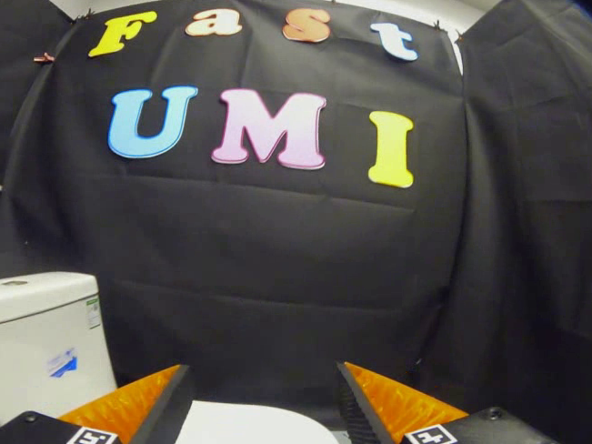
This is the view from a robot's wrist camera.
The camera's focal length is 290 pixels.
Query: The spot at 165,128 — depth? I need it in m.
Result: 0.895 metres.
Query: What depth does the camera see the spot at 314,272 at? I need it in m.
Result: 0.915 metres.
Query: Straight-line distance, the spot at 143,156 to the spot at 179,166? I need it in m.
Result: 0.147 metres.
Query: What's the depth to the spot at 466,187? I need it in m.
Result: 0.936 metres.
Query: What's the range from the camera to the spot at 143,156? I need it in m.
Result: 0.886 metres.
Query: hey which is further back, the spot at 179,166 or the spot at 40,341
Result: The spot at 179,166.
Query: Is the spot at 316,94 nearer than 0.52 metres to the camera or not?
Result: No.
